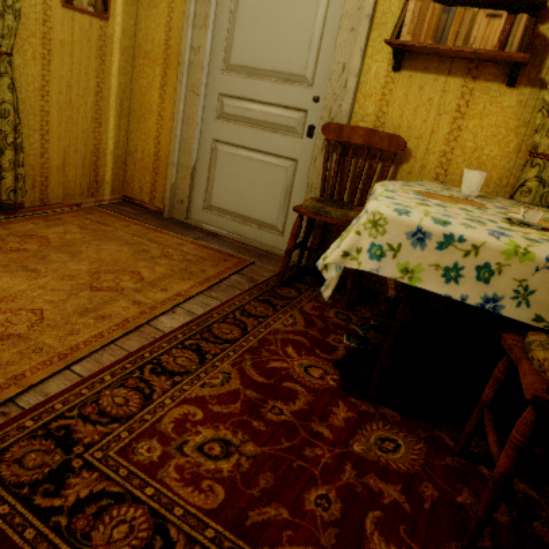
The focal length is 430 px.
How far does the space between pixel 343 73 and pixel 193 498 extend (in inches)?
105

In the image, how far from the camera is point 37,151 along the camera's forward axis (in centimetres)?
322

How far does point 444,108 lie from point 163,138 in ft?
7.64

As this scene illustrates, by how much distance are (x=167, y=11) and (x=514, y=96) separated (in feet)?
8.91

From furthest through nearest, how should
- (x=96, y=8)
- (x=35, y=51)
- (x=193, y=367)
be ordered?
(x=96, y=8)
(x=35, y=51)
(x=193, y=367)

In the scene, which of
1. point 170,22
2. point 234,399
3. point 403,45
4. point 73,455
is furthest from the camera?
point 170,22

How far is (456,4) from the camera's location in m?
2.48

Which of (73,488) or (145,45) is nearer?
(73,488)

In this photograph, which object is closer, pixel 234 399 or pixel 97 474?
pixel 97 474

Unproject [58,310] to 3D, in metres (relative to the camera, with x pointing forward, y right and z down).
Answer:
(2.14, -1.06, 0.17)

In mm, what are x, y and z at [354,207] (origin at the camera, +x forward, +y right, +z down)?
(2827, 525, -456)

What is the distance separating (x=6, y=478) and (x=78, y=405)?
0.34m

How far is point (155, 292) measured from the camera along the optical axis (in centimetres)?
251

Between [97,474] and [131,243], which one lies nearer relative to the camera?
[97,474]

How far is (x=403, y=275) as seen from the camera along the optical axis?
160 centimetres

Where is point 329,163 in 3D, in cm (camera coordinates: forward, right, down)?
(305, 40, -81)

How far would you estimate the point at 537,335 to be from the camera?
1.42 m

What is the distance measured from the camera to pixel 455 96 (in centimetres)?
262

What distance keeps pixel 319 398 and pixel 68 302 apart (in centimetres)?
135

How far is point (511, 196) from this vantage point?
2522 millimetres

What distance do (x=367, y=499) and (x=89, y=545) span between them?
32.8 inches

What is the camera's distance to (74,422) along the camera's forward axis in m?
1.53

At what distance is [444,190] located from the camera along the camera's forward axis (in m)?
2.33
